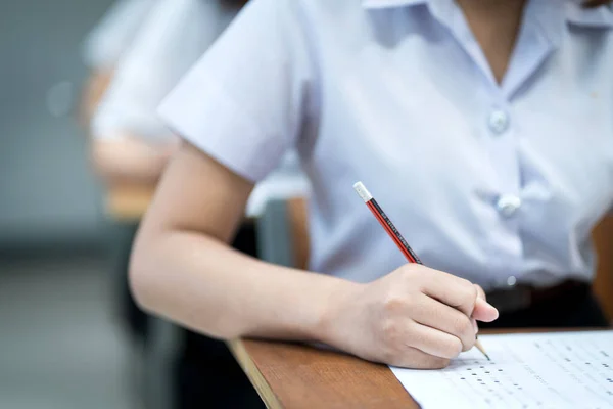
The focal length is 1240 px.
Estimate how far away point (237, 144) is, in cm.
107.3
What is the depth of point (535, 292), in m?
1.17
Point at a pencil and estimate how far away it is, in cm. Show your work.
Pixel: (394, 235)
Endpoints: (356, 184), (488, 360)
Apparent span = √((488 − 356)² + (360 − 184)²) = 220 px
Actual span ≈ 17.0 cm
Distance from the camera = focal length × actual span / apparent span = 1240 × 17.0 / 220 = 95.8 cm
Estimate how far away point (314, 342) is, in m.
0.99
